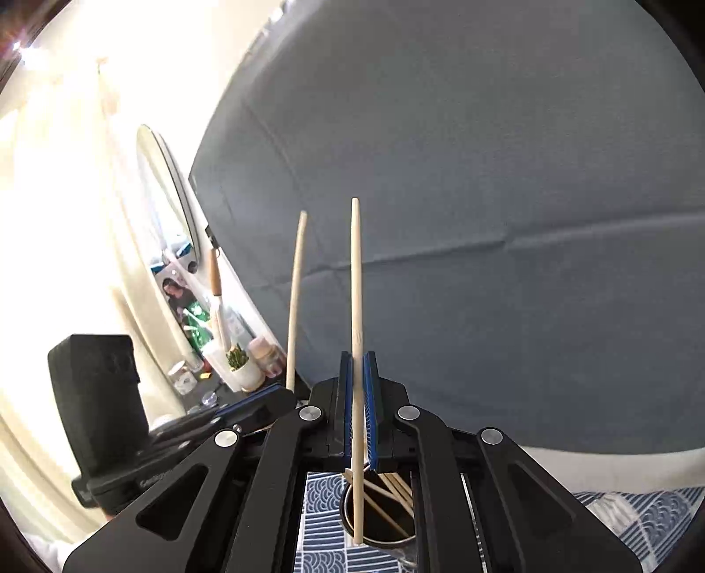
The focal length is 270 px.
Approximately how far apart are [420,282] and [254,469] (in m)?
0.216

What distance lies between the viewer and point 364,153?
0.211 m

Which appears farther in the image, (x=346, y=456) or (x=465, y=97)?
(x=465, y=97)

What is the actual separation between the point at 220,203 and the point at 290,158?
260 mm

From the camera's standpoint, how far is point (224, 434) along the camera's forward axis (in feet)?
0.224

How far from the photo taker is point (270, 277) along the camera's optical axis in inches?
18.61

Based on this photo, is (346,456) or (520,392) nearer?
(346,456)

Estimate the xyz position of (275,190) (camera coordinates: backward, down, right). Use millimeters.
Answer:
(-320, -131, -97)

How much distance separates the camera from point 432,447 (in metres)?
0.063

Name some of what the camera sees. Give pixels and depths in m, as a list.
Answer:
- small plant pot (243,370): 0.644 m

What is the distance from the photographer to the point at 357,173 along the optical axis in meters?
0.228

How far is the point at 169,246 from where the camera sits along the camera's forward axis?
3.560 ft

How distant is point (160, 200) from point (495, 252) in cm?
141.6

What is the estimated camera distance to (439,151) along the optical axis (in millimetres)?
170

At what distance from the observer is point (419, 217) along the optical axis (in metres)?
0.213

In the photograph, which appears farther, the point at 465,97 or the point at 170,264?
the point at 170,264

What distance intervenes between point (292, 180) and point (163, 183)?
114.3 cm

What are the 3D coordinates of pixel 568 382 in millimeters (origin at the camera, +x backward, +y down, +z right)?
(-187, 86, 207)
